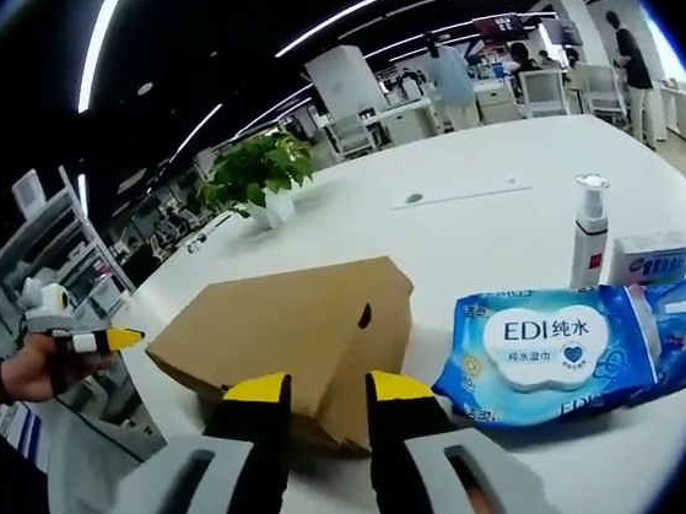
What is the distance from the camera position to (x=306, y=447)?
0.626 ft

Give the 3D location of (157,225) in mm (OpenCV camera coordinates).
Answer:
(-4305, -776, 4900)

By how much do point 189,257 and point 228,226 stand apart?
0.836 ft

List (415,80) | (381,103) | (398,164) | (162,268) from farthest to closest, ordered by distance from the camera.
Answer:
1. (381,103)
2. (415,80)
3. (162,268)
4. (398,164)

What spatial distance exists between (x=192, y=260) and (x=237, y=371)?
1043 millimetres

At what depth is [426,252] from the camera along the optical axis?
1.181 feet

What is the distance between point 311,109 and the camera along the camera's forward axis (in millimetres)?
5312

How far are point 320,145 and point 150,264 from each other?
4.107m

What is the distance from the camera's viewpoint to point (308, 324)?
0.183 m

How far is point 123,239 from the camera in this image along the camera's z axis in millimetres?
4323

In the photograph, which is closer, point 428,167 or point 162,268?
point 428,167

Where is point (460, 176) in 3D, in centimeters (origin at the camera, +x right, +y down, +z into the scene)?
(26.4, -18.0, 51.7)

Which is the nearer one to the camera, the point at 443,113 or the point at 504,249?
the point at 504,249

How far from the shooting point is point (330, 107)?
4977 mm

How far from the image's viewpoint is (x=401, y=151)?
89.8 centimetres

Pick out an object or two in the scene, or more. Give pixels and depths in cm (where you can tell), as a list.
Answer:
- potted plant (258,174): 67.4 cm
- pump bottle (588,232)
- box (296,340): 17.3 cm
- small carton (654,259)

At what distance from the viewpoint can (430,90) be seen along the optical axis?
2.246m

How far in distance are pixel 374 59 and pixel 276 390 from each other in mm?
6989
